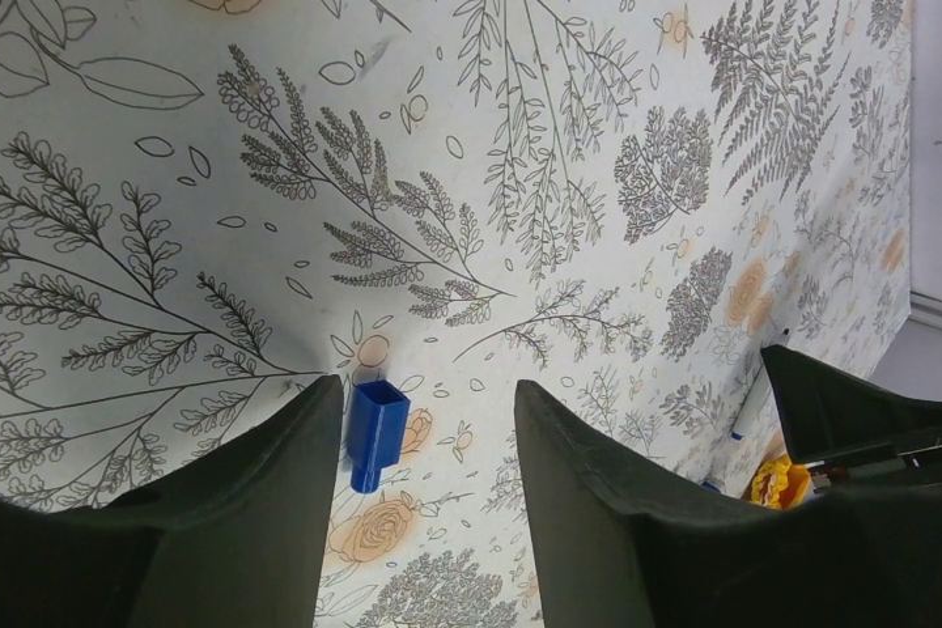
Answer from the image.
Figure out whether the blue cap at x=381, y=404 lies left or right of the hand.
Left
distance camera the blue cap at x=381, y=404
15.6 cm
